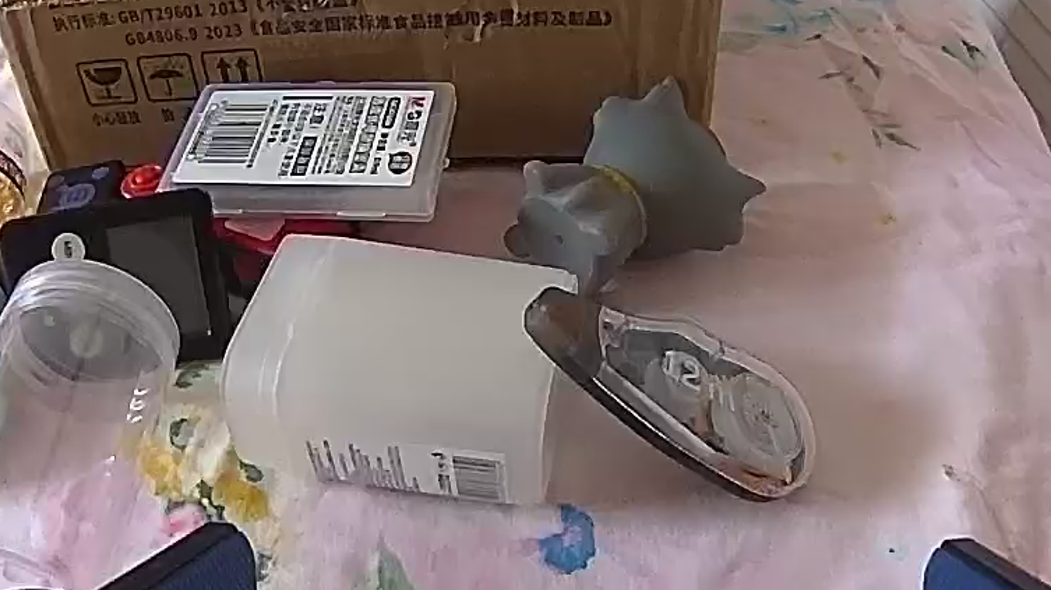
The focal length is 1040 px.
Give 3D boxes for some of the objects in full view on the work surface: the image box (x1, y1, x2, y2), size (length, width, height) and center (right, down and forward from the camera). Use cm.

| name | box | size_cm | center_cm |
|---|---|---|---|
| white plastic container | [222, 236, 572, 502] | [8.1, 5.5, 4.0] | [-3.1, 2.4, 27.3] |

